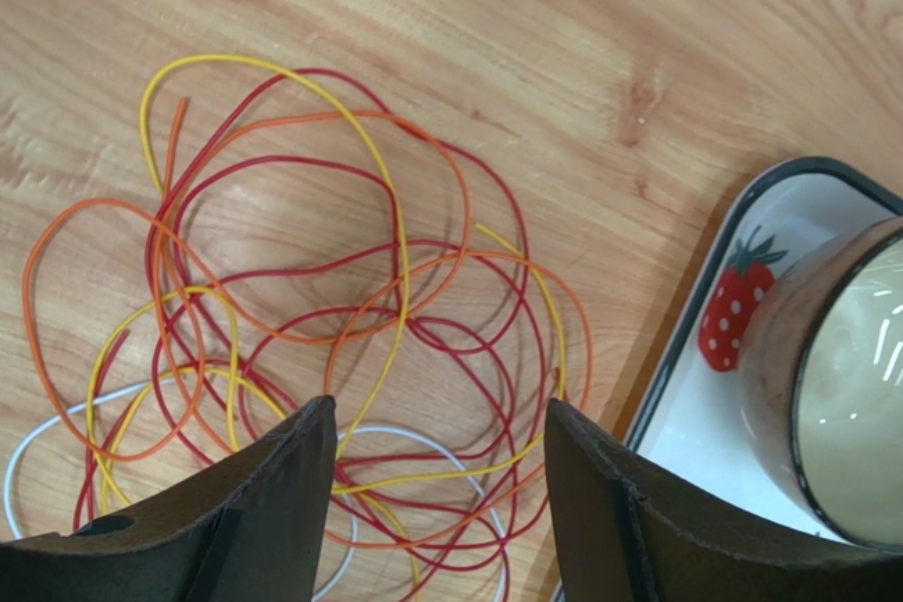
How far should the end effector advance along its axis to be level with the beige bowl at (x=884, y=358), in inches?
Something like 3.4 inches.

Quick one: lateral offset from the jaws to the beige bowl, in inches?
Best guess: 7.9 inches right.

